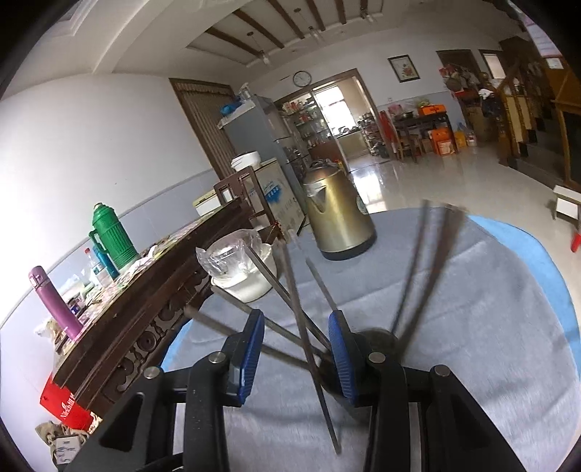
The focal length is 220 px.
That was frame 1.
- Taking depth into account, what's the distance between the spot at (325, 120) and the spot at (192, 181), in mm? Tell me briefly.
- Roughly 3084 mm.
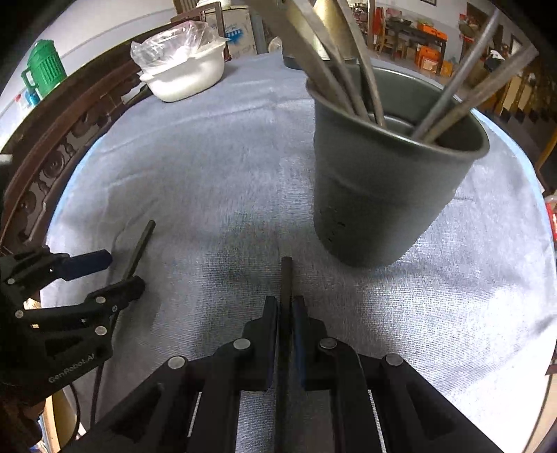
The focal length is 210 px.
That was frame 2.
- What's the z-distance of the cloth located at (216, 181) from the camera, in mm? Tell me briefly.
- Looks like 180 mm.
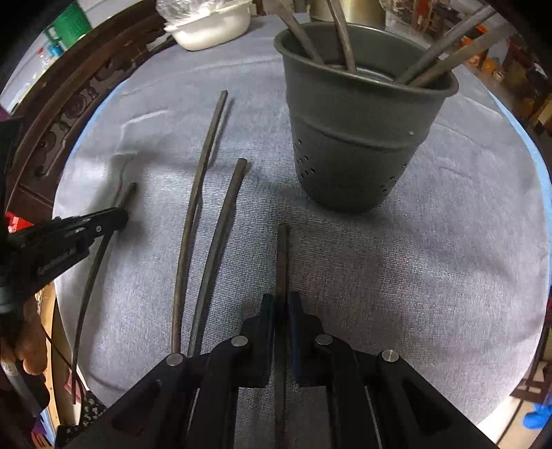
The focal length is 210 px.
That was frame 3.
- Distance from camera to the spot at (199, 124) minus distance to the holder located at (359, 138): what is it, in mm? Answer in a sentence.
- The gap is 109 mm.
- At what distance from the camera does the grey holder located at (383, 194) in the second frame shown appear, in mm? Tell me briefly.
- About 66 mm.
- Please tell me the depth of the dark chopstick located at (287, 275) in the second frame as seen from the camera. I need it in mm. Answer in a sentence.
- It's roughly 133 mm from the lens.
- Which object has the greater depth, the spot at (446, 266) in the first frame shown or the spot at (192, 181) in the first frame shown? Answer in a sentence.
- I think the spot at (192, 181) in the first frame shown.
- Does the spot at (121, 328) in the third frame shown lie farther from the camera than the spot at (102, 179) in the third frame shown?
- no
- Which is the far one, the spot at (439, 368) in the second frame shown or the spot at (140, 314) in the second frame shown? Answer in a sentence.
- It's the spot at (140, 314) in the second frame shown.
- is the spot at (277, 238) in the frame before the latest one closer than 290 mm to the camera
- yes
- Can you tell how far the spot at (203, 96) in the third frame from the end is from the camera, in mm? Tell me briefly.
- Looks like 2366 mm.
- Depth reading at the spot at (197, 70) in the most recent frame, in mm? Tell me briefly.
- 226 mm or so.
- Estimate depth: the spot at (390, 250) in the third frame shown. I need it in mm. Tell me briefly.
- Somewhere near 126 mm.
